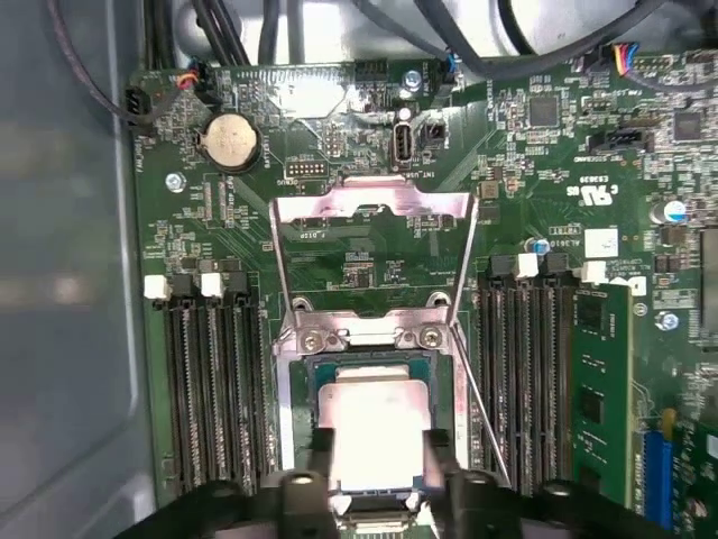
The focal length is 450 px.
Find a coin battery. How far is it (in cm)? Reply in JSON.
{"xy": [229, 139], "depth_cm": 16.9}
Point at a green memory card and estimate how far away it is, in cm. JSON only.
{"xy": [594, 382], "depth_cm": 16.1}
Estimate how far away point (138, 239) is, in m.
0.176
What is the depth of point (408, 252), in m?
0.177
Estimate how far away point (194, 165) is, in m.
0.175
